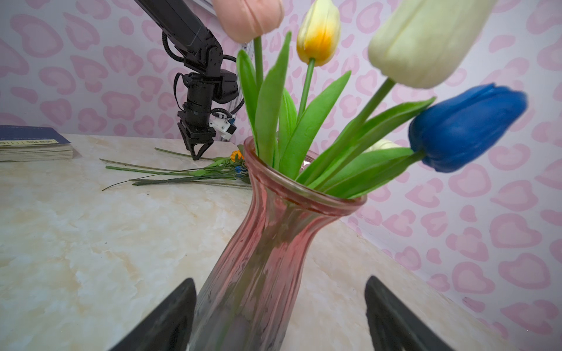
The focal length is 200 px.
hmm, the yellow tulip @ (320, 28)... left of my hand or right?
=> Right
What's the distance between the gripper's fingertips and the vase @ (246, 296) in cm?
=> Approximately 7.8 cm
How much further along its pointing direction must the tool tip go to reach the level of the blue tulip @ (461, 126) in cm?
=> Approximately 2.8 cm
How far are the fingers' ends from the green stem @ (313, 61) in cm?
=> Approximately 15.7 cm
